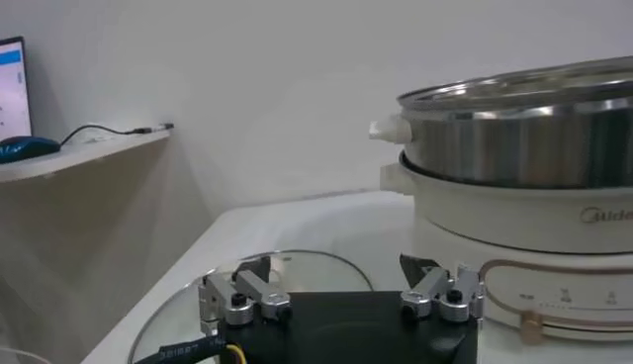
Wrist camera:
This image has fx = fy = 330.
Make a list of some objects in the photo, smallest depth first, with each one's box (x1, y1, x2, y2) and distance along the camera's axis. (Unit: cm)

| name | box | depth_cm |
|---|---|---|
| white electric cooking pot | [370, 57, 633, 253] | 23.1 |
| blue computer mouse | [0, 136, 60, 164] | 53.2 |

